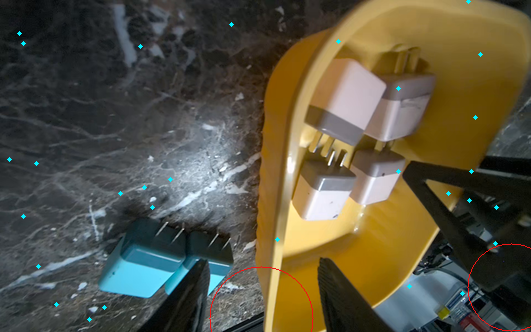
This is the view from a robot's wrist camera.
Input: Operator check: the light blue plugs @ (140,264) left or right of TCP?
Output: left
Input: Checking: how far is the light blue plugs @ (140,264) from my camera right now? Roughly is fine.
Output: 5 inches
